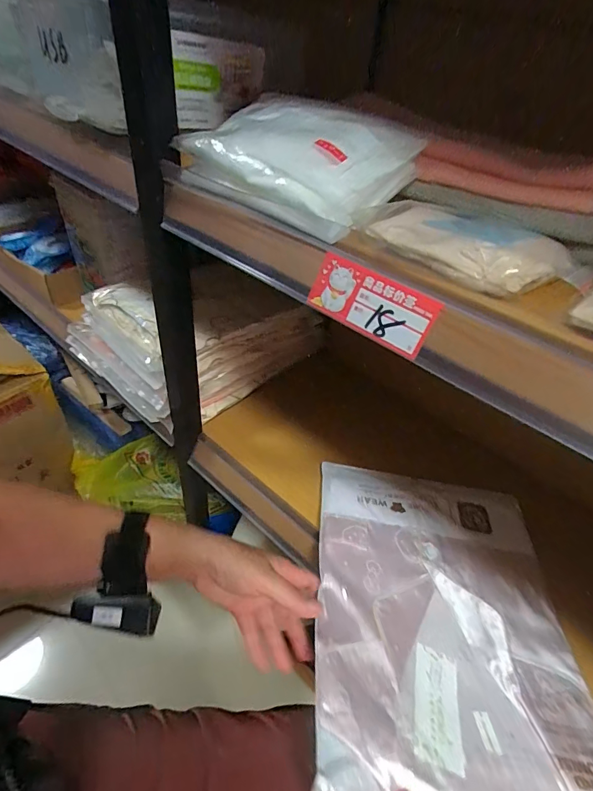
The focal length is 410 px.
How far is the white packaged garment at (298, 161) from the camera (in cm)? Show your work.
Edges: (182, 135), (373, 214)
True size ≈ 16.5 cm
Size in pixels = √((373 - 182)² + (214 - 135)²) = 207 px
Distance = focal length × true size / size in pixels = 410 × 16.5 / 207 = 32.7 cm
